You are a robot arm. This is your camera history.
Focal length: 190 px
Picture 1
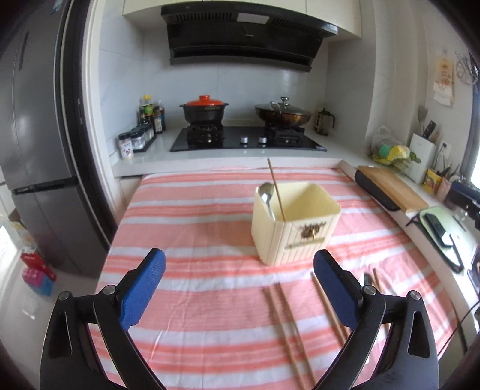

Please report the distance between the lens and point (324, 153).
82.3 centimeters

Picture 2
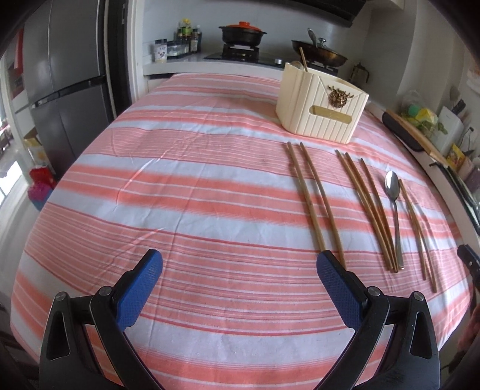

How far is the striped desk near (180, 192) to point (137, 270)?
12.9 centimeters

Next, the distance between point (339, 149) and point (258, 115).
18.0 centimeters

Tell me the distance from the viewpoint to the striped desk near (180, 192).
20.2 centimeters

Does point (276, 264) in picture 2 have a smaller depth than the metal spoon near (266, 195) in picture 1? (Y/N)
Y

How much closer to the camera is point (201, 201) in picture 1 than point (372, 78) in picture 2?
23.1 centimeters

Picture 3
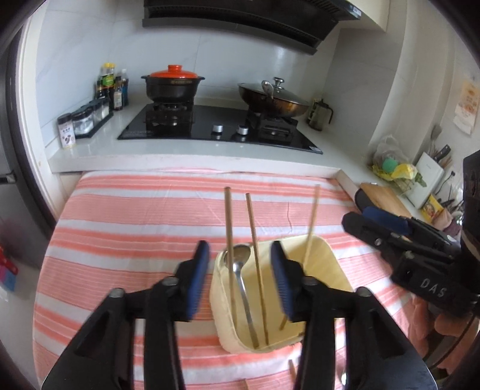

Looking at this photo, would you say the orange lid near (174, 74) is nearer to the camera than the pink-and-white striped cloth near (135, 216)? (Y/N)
N

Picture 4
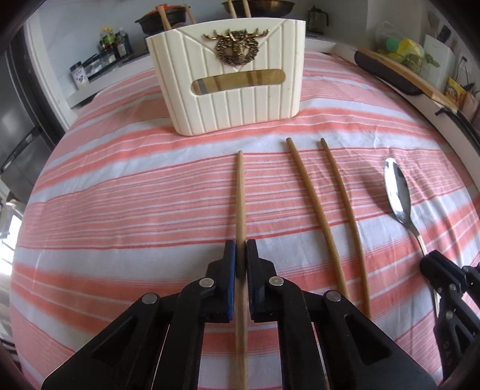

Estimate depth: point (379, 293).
9.4 centimeters

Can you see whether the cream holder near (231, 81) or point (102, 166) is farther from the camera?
Point (102, 166)

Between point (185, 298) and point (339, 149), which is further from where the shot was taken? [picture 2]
Point (339, 149)

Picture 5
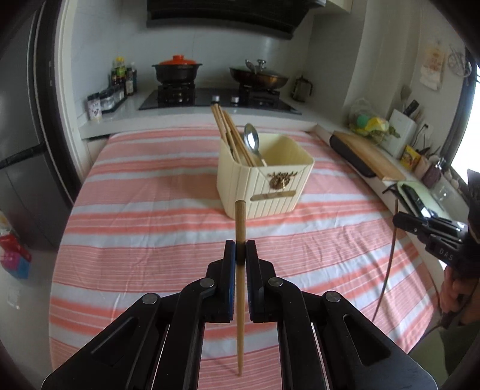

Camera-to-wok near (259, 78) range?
73.2 centimeters

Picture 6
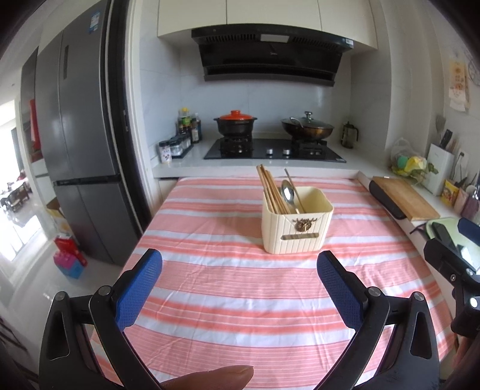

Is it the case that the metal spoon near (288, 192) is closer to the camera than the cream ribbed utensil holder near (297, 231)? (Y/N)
N

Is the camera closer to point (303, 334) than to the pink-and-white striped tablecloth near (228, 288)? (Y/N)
Y

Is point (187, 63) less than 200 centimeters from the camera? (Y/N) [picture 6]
Y

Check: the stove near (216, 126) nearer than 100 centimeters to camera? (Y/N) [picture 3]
Y

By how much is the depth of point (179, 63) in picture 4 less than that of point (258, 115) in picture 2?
22.8 centimeters

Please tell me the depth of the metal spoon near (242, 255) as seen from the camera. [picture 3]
20.5 centimeters

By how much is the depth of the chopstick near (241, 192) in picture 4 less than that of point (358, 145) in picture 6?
92.2 centimeters

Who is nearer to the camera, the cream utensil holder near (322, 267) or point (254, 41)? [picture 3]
The cream utensil holder near (322, 267)

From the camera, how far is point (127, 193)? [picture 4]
16.2 centimeters

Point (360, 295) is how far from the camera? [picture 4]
9.6 centimeters

